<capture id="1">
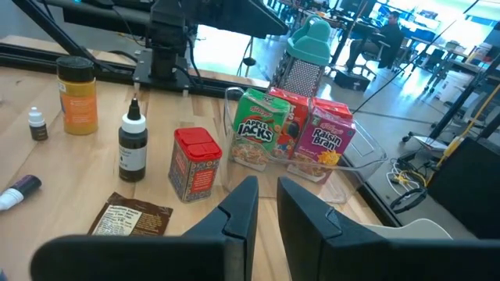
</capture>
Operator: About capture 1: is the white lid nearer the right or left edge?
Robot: left
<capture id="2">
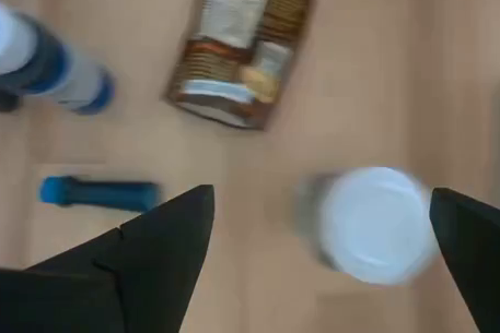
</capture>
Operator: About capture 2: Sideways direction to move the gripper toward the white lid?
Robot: right
